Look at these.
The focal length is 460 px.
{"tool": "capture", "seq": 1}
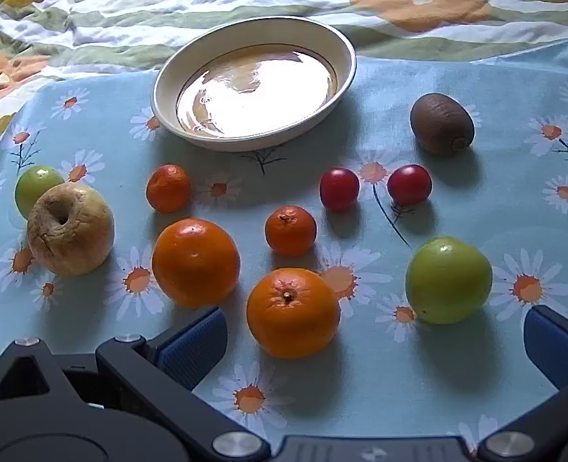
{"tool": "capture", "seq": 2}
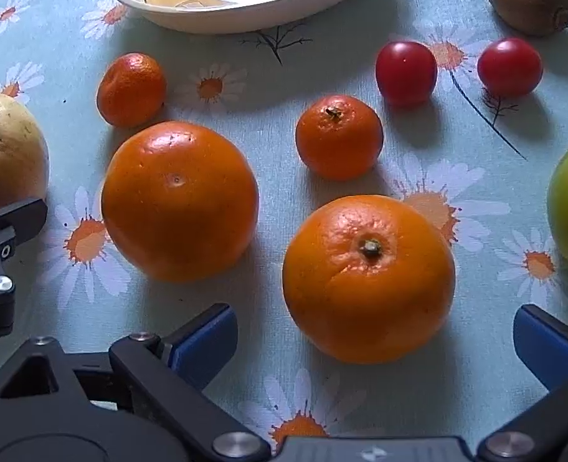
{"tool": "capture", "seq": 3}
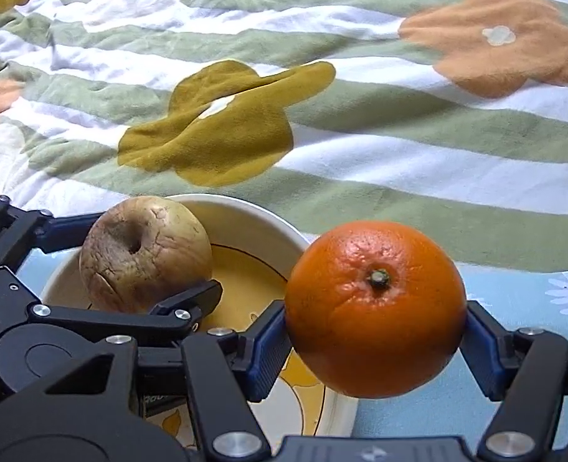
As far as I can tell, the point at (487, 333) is 10.3 centimeters from the camera.
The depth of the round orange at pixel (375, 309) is 11.2 centimeters.
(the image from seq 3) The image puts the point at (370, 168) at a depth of 50.7 centimeters.
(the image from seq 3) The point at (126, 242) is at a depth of 22.3 centimeters.
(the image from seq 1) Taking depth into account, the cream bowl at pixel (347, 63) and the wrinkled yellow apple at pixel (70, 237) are 28.8 centimeters apart.
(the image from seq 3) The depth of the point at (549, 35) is 54.0 centimeters.
